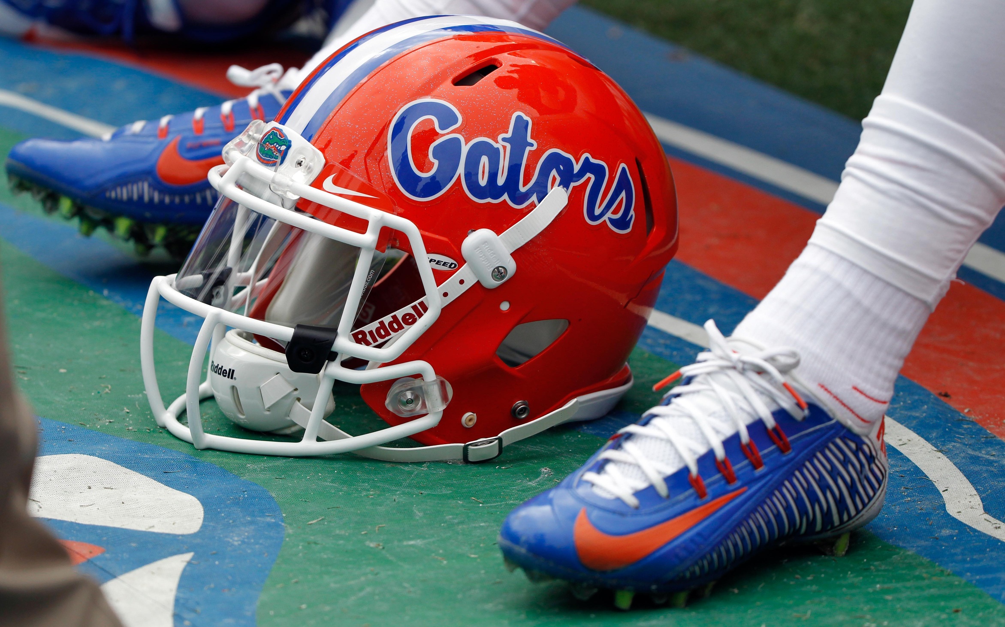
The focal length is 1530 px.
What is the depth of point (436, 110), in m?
0.95
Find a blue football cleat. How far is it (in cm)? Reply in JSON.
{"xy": [704, 483], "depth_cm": 82.0}
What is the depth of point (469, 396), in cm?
99.0
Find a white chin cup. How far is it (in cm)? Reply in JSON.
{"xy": [259, 385], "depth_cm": 97.3}
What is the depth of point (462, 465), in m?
0.99
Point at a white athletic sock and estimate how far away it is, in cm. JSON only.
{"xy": [839, 333], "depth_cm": 84.3}
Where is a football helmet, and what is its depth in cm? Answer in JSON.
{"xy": [426, 249], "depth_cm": 94.2}
